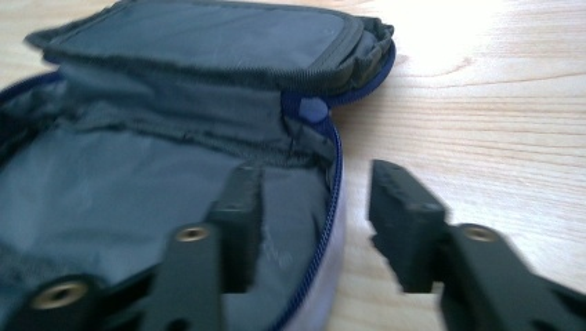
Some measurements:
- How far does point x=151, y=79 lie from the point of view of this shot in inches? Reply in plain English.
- Roughly 6.1 inches.
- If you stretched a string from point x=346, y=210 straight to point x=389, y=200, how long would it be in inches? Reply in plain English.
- Around 2.6 inches, point to point.
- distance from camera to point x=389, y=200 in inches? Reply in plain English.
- Around 3.1 inches.
